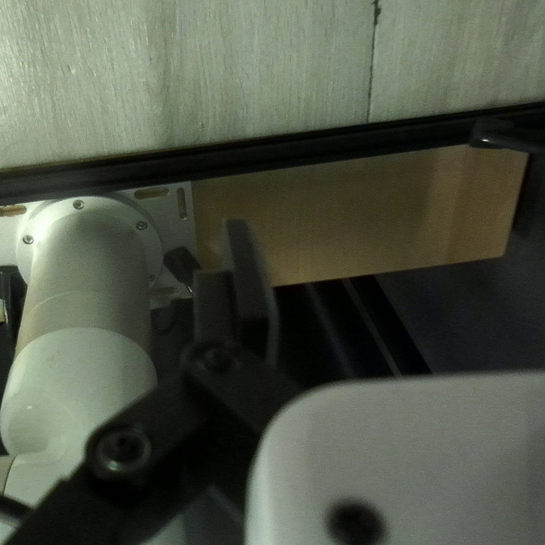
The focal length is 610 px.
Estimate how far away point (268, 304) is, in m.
0.116
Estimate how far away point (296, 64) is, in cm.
46.1
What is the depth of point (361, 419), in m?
0.078
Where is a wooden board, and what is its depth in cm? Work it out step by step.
Position in the image: (409, 210)
Opposite edges: (198, 238), (516, 196)
Span in pixels = √((516 − 198)² + (238 − 196)²) = 321 px
True span ≈ 28.5 cm
Depth = focal length × true span ÷ span in pixels = 610 × 28.5 ÷ 321 = 54.2 cm
